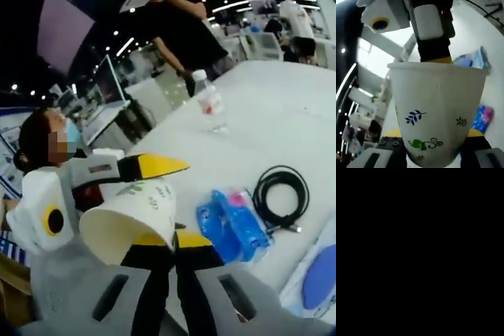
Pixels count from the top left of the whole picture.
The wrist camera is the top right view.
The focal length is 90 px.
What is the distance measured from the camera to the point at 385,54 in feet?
10.760

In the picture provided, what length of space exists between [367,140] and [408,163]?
91.74 inches

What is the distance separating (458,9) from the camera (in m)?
0.779

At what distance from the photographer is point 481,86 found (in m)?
0.055

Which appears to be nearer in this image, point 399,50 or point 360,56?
point 399,50

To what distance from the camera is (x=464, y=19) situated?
1.628 ft

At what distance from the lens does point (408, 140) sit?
6.8 cm

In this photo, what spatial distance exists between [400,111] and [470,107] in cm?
4.9

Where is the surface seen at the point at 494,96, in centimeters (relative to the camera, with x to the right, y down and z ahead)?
(16.7, 2.6, 16.4)

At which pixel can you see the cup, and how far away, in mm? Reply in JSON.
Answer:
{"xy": [435, 117], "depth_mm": 55}

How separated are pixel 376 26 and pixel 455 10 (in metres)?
1.174

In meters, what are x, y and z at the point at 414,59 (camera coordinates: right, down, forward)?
(-0.076, -0.298, 1.118)

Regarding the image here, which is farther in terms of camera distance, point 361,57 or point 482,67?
point 361,57

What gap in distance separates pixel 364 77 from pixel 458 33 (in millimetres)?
5622

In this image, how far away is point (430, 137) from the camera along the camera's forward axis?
0.059 m

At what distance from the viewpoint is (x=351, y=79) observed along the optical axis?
439.7 cm

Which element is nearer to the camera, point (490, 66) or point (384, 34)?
point (490, 66)

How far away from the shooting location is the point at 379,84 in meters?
5.099
